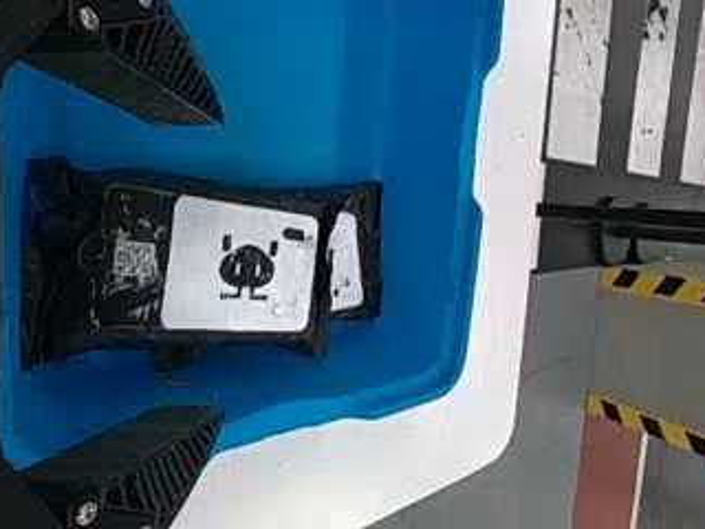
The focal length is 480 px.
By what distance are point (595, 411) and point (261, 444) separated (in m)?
2.369

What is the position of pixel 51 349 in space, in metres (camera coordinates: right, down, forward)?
(-0.117, 0.033, 0.199)

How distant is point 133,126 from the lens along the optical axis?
0.230 meters

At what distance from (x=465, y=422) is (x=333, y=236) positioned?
10.03 inches

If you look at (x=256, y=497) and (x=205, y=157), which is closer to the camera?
(x=205, y=157)

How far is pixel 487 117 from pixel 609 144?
6.414ft

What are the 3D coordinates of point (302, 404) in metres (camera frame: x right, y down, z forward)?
(-0.024, 0.068, 0.237)

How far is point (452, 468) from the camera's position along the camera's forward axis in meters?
0.430

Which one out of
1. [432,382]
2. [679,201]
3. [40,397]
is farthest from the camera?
[679,201]

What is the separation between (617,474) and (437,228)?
3019 mm

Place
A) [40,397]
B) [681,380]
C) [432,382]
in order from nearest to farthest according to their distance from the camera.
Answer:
[40,397]
[432,382]
[681,380]

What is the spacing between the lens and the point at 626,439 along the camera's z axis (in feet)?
8.585

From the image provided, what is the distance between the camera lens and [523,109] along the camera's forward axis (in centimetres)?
41.6

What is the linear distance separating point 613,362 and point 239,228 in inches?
92.32

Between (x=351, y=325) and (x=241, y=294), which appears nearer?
(x=241, y=294)

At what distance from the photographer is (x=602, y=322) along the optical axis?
215.7 centimetres

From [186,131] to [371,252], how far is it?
0.414ft

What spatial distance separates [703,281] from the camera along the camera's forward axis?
186.1cm

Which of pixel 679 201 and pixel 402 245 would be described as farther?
pixel 679 201

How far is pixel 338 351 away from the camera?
0.295 metres

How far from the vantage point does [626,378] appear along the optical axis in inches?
82.48

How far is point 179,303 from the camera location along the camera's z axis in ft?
0.699

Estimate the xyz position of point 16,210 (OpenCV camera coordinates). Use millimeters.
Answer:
(-124, -20, 188)
